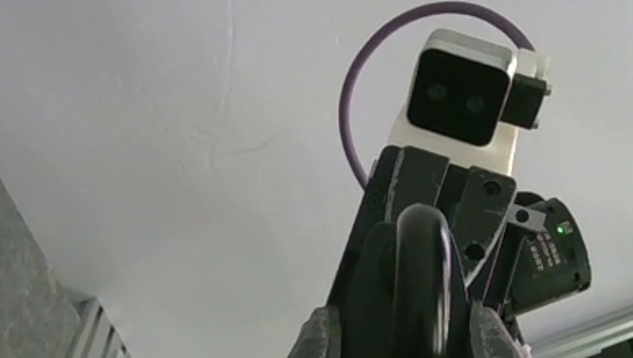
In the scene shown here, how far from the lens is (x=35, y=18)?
752 mm

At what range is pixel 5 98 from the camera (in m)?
0.773

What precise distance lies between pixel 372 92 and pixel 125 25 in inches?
10.38

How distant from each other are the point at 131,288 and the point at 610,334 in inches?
25.20

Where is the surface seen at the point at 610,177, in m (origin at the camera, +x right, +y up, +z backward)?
(0.379, 0.003, -0.873)

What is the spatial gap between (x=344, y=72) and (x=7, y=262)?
1.262ft

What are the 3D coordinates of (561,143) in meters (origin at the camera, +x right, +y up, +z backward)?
(0.304, 0.045, -0.850)

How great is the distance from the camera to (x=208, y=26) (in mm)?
771

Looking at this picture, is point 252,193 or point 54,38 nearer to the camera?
point 54,38

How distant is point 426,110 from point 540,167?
580mm

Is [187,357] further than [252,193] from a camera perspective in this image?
Yes

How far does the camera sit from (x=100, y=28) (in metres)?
0.763

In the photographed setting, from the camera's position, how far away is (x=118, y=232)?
0.838 metres

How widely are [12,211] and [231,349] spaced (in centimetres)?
30.9

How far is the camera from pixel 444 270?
0.384 ft

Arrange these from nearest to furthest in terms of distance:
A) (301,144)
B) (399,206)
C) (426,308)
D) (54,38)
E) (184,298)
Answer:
(426,308) < (399,206) < (54,38) < (301,144) < (184,298)

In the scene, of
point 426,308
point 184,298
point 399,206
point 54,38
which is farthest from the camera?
point 184,298

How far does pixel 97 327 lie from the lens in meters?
0.834

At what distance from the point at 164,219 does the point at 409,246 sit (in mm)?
744

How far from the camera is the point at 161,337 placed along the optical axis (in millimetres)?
892

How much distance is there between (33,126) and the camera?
2.580 ft

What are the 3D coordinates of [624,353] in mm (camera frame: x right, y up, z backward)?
(506, -288, -1093)
